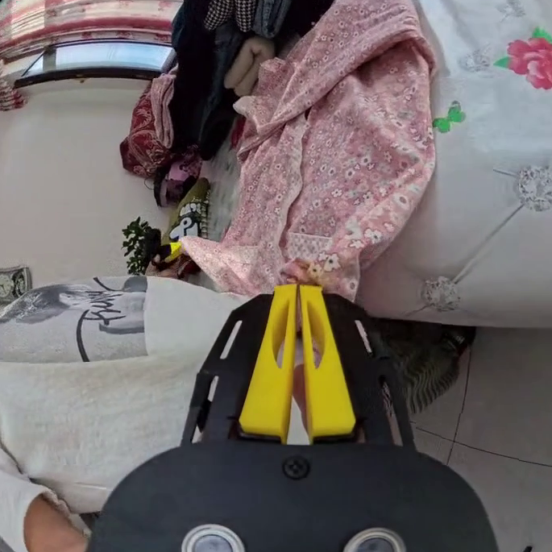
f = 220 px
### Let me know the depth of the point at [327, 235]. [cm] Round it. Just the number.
27

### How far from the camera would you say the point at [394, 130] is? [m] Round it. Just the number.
0.17

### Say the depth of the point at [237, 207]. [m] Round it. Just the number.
0.60

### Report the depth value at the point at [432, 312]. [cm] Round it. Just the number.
16

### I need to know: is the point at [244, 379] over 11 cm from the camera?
no

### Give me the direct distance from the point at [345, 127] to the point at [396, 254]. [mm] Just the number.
174

